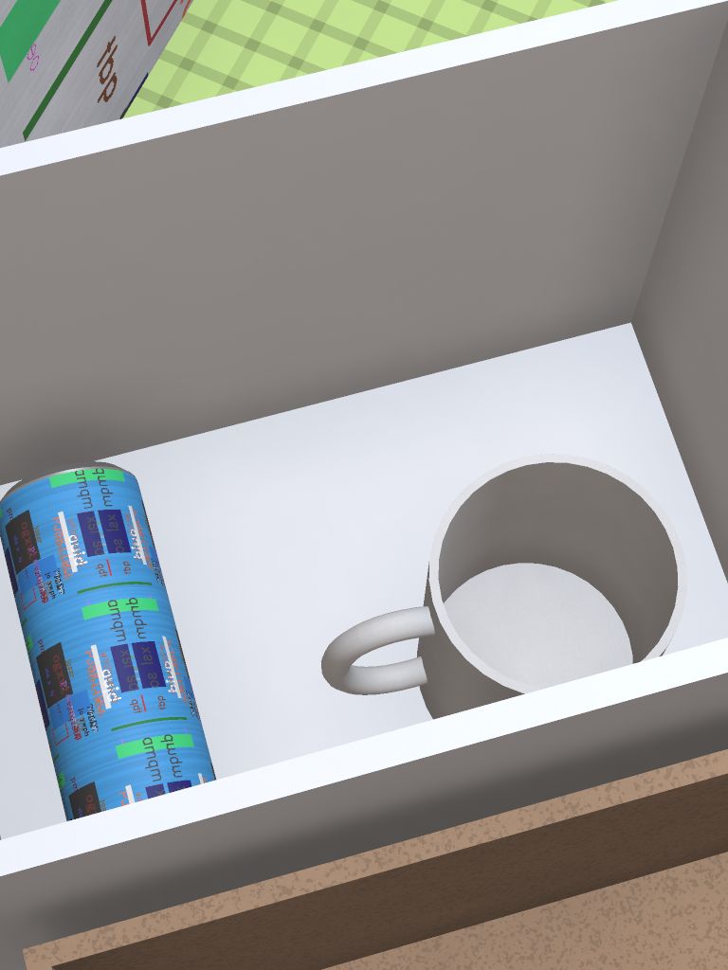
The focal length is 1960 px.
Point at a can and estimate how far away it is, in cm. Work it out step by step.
Position in the image: (100, 638)
Endpoints: (27, 652), (172, 614)
Size in pixels = √((172 − 27)² + (652 − 614)²) = 150 px
Physical size ≈ 5.2 cm
Depth = focal length × physical size ÷ size in pixels = 1960 × 5.2 ÷ 150 = 67.9 cm
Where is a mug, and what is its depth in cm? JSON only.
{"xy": [529, 589], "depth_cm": 73.1}
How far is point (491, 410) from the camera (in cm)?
76.1
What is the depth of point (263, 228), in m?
0.620
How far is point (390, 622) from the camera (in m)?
0.633
